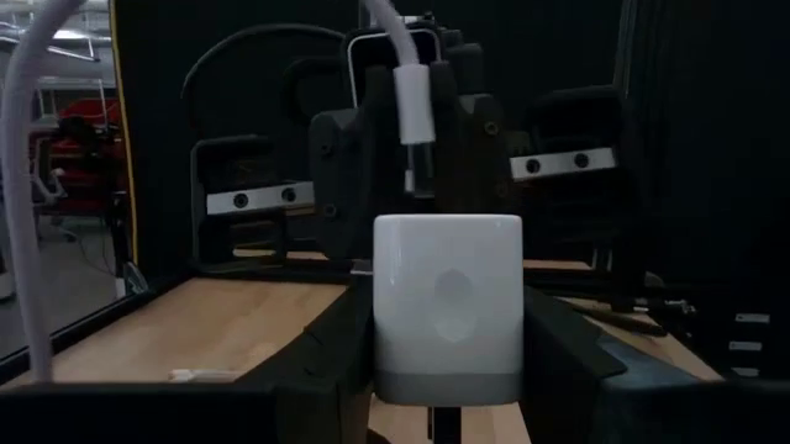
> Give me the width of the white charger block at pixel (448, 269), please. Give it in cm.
Looks like 3.1 centimeters.
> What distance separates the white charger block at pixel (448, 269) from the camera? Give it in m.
Looks like 0.085 meters.
